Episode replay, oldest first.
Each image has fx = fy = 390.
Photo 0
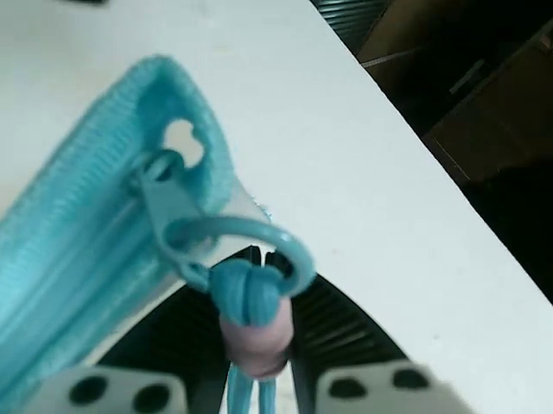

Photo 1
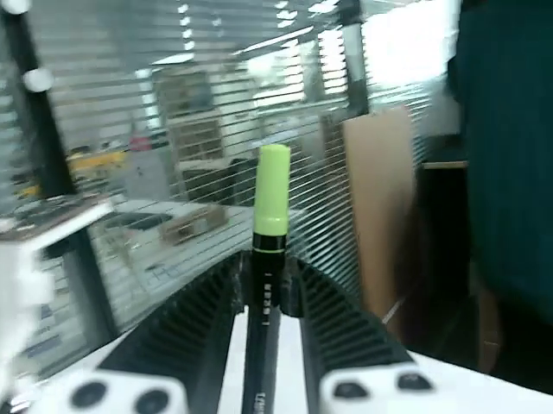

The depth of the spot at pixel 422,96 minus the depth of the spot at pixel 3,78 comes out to 1001mm.
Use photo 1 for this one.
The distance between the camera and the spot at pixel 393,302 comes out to 1478mm.
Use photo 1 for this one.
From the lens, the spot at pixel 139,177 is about 769mm away.
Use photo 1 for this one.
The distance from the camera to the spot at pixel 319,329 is 95mm.
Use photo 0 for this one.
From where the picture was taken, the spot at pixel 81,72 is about 327mm away.
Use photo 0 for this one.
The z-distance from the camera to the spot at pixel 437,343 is 333mm.
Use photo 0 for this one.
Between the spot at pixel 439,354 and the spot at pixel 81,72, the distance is 382mm.
